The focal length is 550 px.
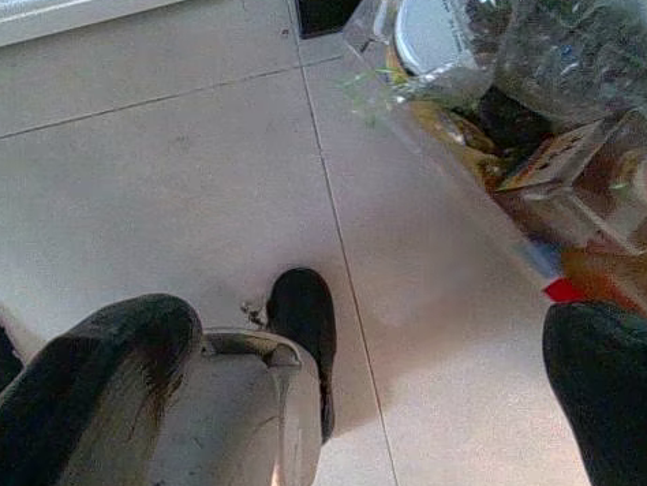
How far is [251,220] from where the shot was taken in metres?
0.659

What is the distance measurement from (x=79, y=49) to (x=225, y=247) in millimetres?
279

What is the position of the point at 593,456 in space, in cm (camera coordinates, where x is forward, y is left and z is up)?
(8.6, -4.3, -3.4)

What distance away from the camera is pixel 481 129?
1.447 feet

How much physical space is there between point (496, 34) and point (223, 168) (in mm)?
368

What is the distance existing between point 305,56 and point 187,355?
604 millimetres

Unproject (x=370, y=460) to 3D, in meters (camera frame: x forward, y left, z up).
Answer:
(0.638, -0.055, -0.254)

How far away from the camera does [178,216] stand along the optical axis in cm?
65.9

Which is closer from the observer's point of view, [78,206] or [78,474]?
[78,474]

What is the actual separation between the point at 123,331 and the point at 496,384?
2.033ft

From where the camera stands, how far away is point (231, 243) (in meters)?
0.658

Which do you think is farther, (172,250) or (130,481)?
(172,250)

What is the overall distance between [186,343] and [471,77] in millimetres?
353

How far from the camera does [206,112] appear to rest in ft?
2.106

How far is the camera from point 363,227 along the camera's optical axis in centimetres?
64.0

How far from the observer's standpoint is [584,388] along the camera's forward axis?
8.7 cm

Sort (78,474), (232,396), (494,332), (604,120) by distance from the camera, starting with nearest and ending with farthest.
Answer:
1. (78,474)
2. (232,396)
3. (604,120)
4. (494,332)

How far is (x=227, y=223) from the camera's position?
657mm

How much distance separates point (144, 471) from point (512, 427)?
2.057ft

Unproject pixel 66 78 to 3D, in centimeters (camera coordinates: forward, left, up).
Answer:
(64.5, 29.6, 18.9)

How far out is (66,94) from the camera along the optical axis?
648 mm

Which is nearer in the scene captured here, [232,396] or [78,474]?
[78,474]

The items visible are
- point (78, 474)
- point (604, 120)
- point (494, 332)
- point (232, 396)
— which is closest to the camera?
point (78, 474)
